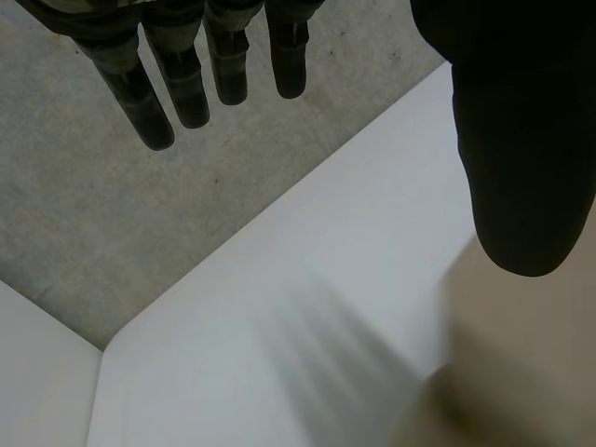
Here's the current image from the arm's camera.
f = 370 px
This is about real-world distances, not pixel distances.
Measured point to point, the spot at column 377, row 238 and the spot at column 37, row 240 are 529 mm apart.
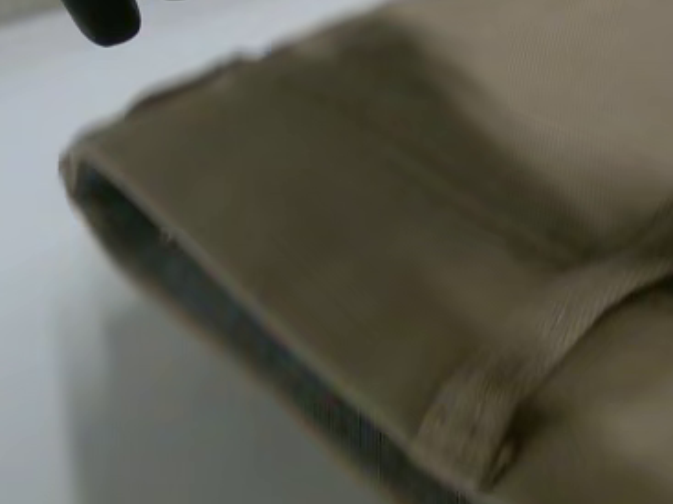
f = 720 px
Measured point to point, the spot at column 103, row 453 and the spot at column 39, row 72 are 312 mm apart.
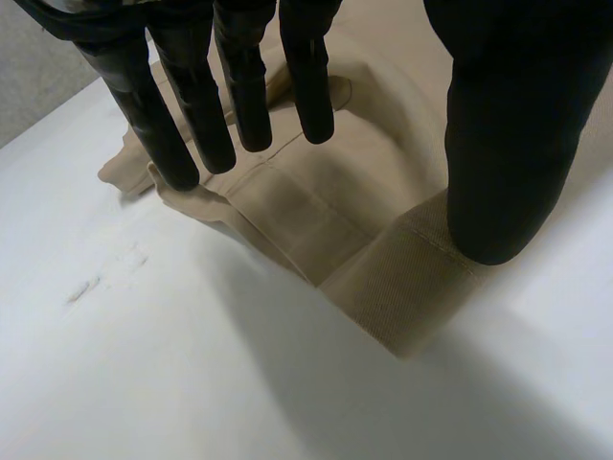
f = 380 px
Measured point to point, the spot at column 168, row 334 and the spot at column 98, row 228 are 154 mm apart.
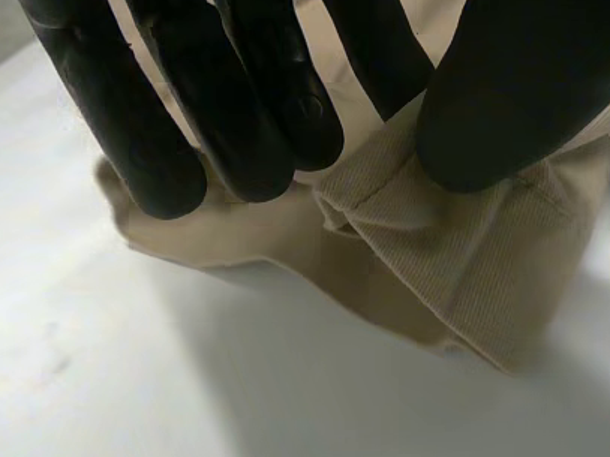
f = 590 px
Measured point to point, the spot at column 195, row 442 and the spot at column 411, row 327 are 62 mm apart.
